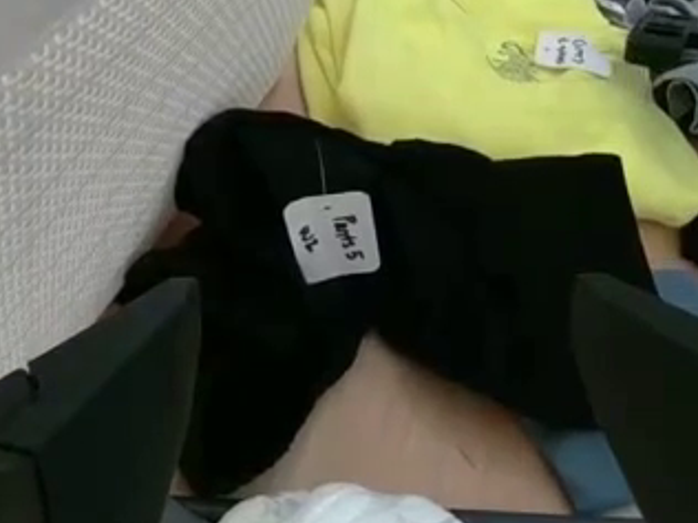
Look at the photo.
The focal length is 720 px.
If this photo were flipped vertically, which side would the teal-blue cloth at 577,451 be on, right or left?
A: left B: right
B
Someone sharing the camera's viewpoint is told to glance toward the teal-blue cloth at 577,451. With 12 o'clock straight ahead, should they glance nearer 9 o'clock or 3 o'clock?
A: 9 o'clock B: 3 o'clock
B
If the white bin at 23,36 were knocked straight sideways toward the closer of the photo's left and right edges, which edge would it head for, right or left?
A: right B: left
B
